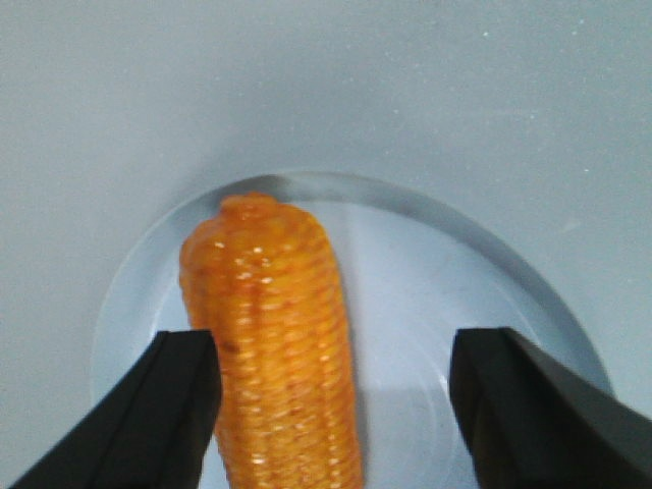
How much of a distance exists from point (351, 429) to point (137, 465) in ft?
0.325

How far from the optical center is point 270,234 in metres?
0.143

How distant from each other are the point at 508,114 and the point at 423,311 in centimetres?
6.5

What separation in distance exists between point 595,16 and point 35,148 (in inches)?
7.79

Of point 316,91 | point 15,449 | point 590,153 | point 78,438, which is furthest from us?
point 15,449

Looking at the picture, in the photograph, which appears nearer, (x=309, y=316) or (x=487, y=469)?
(x=487, y=469)

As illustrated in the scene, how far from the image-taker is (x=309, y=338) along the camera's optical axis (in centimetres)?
14.7

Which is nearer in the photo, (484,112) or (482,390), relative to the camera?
(482,390)

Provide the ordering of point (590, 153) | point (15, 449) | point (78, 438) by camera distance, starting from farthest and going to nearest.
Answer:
point (15, 449), point (590, 153), point (78, 438)

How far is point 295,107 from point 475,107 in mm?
56

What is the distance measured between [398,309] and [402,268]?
0.54 inches

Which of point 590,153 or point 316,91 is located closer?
point 590,153

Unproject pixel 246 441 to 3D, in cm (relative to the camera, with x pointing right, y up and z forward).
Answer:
(-2.3, -6.3, 15.2)

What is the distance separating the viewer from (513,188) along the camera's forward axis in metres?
0.147

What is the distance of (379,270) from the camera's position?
16.3 cm

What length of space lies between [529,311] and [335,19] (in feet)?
0.347

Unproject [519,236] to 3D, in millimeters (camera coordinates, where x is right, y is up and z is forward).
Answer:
(58, -1, 148)

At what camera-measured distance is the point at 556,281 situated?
0.147m

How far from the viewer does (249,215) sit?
0.146m

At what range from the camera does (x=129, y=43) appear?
0.178 metres

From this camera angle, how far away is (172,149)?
18.0 cm

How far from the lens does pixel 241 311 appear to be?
142mm

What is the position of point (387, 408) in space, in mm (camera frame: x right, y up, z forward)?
(22, -59, 171)
